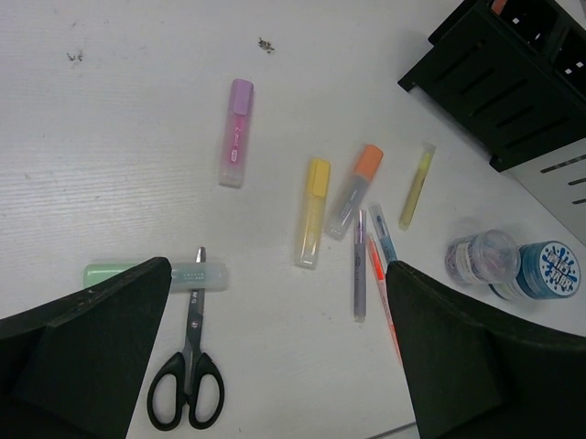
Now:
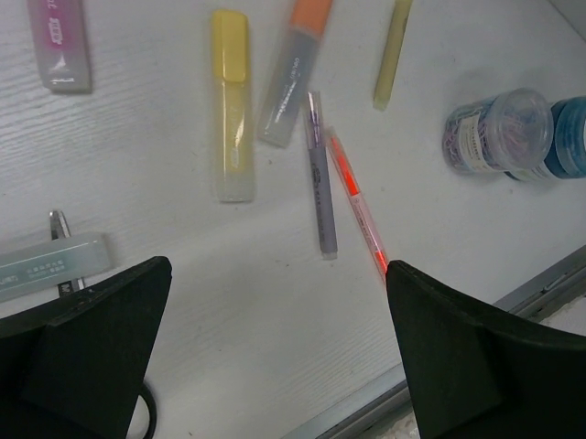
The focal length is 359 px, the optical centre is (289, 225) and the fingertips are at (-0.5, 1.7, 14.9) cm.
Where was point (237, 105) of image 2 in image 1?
[317, 209]
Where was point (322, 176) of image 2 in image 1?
[361, 262]
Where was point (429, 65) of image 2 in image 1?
[438, 209]
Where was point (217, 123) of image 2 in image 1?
[303, 218]
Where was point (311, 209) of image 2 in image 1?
[351, 283]
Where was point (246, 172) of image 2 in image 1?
[315, 249]
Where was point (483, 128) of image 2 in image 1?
[472, 252]
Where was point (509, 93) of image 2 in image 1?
[487, 231]
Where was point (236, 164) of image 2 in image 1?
[311, 242]
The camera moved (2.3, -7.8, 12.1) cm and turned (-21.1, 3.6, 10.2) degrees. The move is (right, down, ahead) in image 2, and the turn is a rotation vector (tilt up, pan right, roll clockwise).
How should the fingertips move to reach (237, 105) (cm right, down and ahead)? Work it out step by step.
Same point in image 1: (317, 209)
Lens distortion: small
With the camera's turn undone = (317, 209) rotated by (21.1, -3.6, -10.2) degrees = (280, 65)
Disparity in x = 280 - 237 = 43 px
Pixels from centre = 280 - 289 = -9 px
Depth = (focal length * move right - pixels from centre * move ahead) / disparity = (359 * 2.3 - (-9) * 12.1) / 43 = (825.7 - (-108.9)) / 43 = 934.6 / 43 = 21.7 cm
Right of the camera = (x - centre x) * depth / focal length = (237 - 289) * 21.7 / 359 = -3.1 cm
Down from the camera = (y - centre y) * depth / focal length = (105 - 225) * 21.7 / 359 = -7.3 cm
From the fingertips = (right, down, depth) - fingertips = (-3.1, -7.3, 21.7) - (-0.5, 1.7, 14.9) = (-2.6, -9.0, 6.8) cm
Would closing now pinch that exact spot? no
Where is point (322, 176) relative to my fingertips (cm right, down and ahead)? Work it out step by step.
Same point in image 1: (361, 262)
Lens distortion: small
With the camera's turn undone = (361, 262) rotated by (21.1, -3.6, -10.2) degrees = (333, 116)
Disparity in y = 116 - 176 = -60 px
Pixels from centre = 116 - 225 = -109 px
Depth = (focal length * move down - pixels from centre * move ahead) / disparity = (359 * (-7.8) - (-109) * 12.1) / (-60) = (-2800.2 - (-1318.9)) / (-60) = -1481.3 / (-60) = 24.7 cm
Right of the camera = (x - centre x) * depth / focal length = (322 - 289) * 24.7 / 359 = 2.3 cm
Down from the camera = (y - centre y) * depth / focal length = (176 - 225) * 24.7 / 359 = -3.4 cm
From the fingertips = (right, down, depth) - fingertips = (2.3, -3.4, 24.7) - (-0.5, 1.7, 14.9) = (2.8, -5.1, 9.8) cm
Would closing now pinch that exact spot? no
